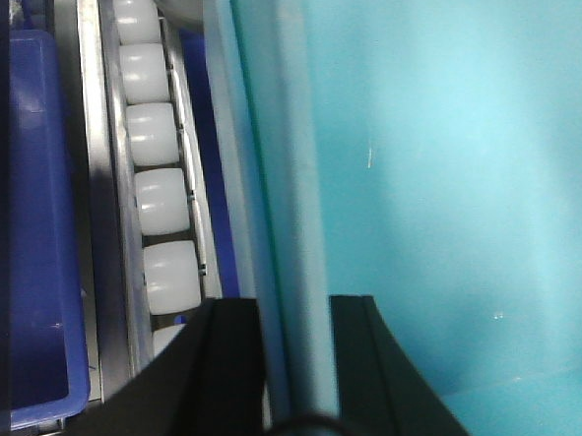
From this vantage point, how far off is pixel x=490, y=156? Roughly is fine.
8 in
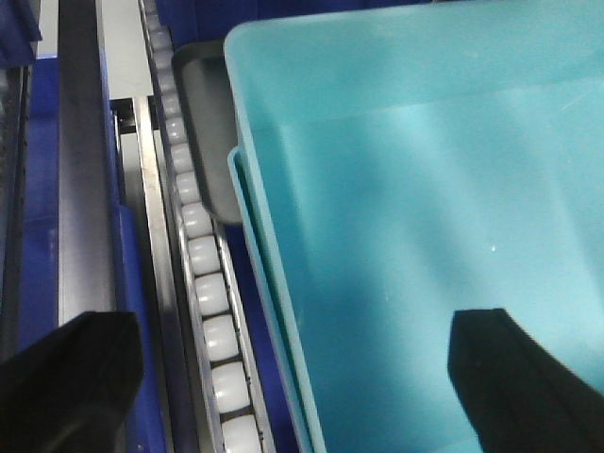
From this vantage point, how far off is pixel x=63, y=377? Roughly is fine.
3 in
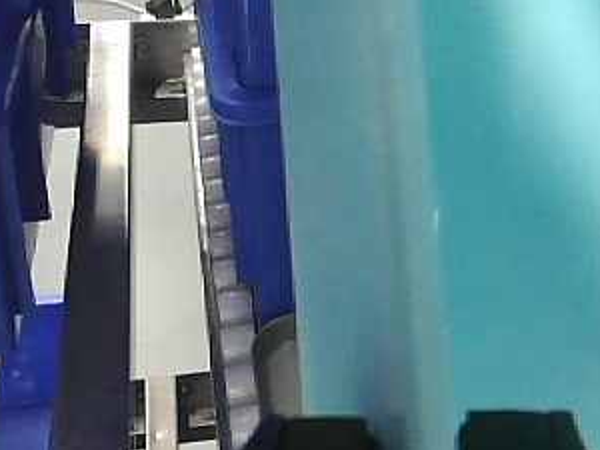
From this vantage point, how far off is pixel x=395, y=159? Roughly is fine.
5 in
